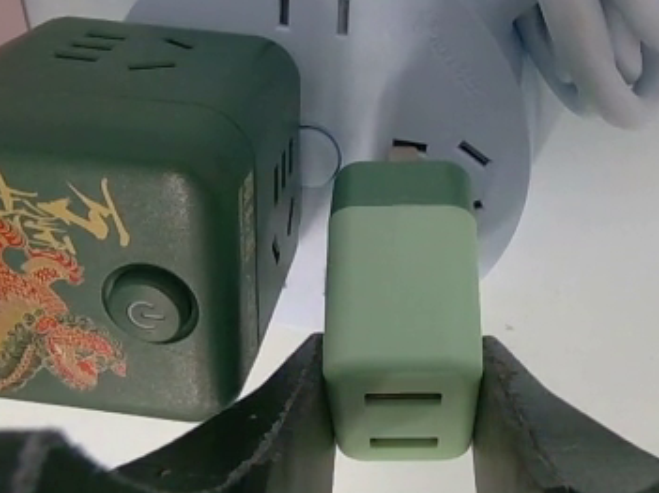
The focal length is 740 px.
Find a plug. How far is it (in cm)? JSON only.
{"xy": [96, 175], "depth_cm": 10.6}
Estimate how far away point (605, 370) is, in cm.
22.5
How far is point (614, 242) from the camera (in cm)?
20.1
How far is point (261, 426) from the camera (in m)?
0.092
